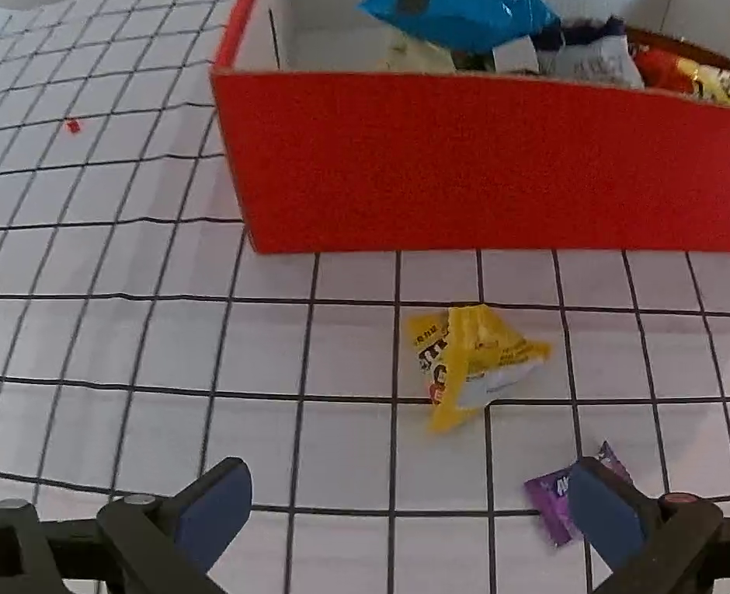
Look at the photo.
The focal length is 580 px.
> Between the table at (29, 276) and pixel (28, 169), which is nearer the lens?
table at (29, 276)
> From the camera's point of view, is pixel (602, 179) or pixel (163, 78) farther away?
pixel (163, 78)
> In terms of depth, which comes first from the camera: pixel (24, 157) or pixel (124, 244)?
pixel (124, 244)
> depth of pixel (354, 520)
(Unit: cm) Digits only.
20.8
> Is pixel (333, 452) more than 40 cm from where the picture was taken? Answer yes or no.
No
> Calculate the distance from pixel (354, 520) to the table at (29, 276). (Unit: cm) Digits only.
21.2
